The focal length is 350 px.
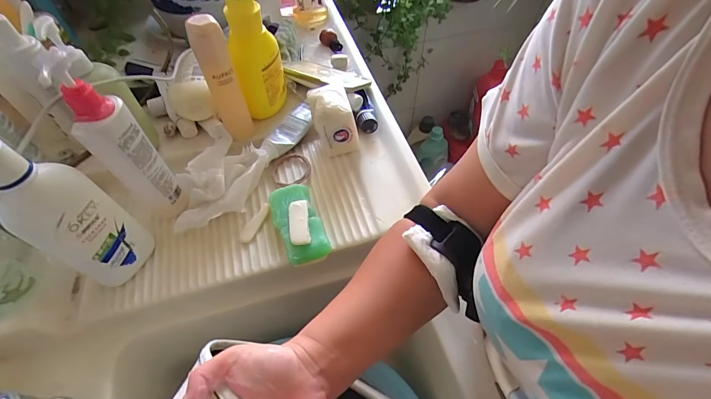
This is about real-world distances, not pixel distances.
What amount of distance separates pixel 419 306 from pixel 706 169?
0.211 m

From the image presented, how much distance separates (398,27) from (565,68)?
108.3 cm

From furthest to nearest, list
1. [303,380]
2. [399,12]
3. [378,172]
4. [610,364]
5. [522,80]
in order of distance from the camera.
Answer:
[399,12]
[378,172]
[303,380]
[522,80]
[610,364]

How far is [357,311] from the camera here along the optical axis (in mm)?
288

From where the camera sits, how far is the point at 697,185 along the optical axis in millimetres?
152

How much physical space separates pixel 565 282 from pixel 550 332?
3.0 cm

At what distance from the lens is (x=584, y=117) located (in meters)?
0.191

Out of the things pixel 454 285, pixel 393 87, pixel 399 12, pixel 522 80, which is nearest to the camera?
pixel 522 80

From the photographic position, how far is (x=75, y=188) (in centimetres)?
33.3

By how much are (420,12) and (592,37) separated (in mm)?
1146

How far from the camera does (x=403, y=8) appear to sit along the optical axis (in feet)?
3.628

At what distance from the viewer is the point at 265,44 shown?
48.8 centimetres

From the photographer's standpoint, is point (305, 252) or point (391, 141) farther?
point (391, 141)

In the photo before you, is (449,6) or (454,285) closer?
(454,285)

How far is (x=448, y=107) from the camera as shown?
169.1 cm

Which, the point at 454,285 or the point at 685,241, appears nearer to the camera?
the point at 685,241

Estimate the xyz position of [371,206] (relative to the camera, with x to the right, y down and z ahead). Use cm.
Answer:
(2.1, 1.0, 46.2)

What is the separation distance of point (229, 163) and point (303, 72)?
0.205 metres

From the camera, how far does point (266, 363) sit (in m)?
0.261

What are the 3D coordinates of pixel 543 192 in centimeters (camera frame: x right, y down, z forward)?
(11.0, -0.4, 20.4)

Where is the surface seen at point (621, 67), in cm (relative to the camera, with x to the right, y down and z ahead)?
(13.2, -6.6, 17.3)

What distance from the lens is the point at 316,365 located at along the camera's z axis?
0.272 meters
